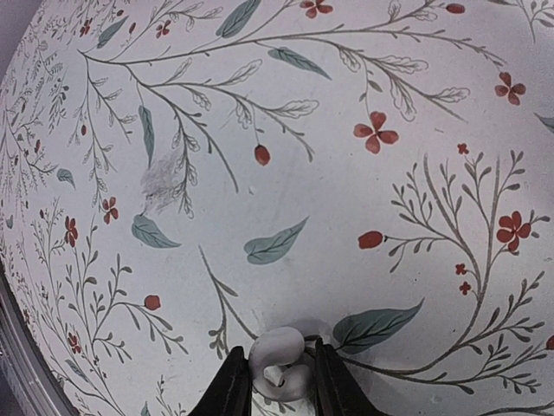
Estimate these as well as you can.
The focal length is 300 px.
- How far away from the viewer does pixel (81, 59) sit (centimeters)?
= 16.8
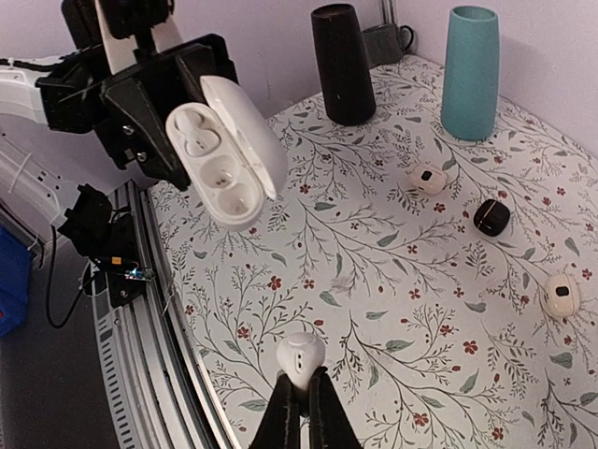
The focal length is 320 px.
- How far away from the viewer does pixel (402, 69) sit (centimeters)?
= 65.9
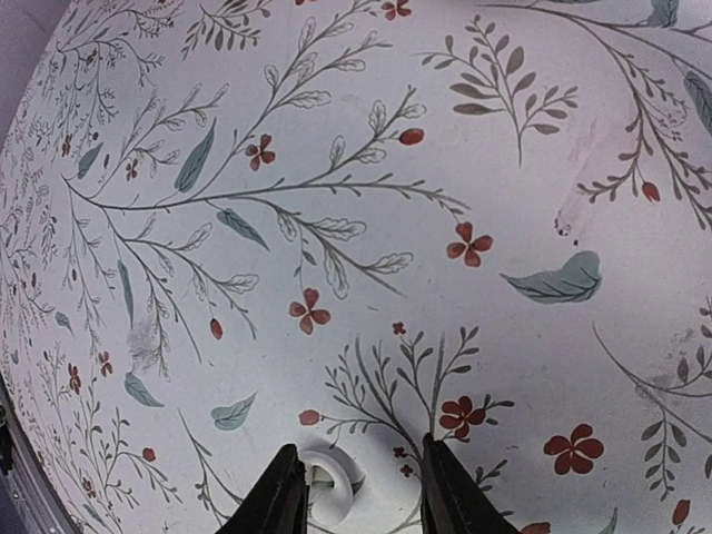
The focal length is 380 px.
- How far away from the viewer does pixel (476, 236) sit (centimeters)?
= 10.4
